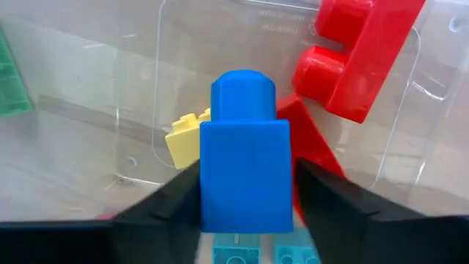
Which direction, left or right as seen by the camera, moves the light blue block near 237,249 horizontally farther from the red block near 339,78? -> Left.
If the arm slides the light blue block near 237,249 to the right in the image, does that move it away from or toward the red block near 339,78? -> Toward.
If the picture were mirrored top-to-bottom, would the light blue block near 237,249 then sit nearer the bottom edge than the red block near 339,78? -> No.
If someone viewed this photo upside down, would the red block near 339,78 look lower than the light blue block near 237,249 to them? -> Yes.
